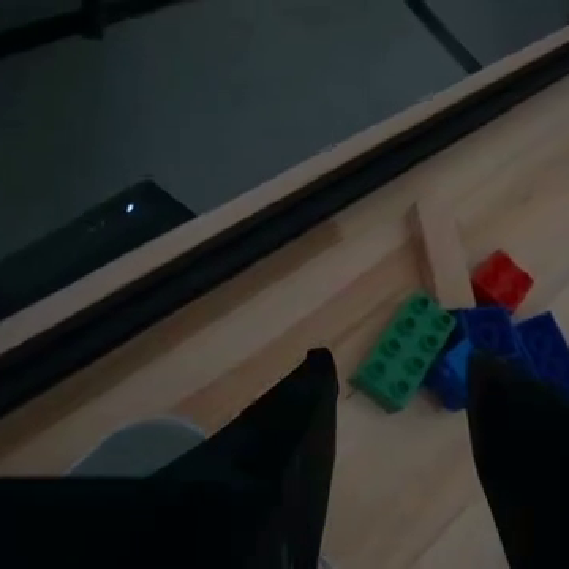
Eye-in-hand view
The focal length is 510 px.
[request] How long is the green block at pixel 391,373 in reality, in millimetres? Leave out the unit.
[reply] 66
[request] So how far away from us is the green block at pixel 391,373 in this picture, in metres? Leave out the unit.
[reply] 0.275
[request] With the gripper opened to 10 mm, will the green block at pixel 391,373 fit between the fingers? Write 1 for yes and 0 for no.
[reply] 0
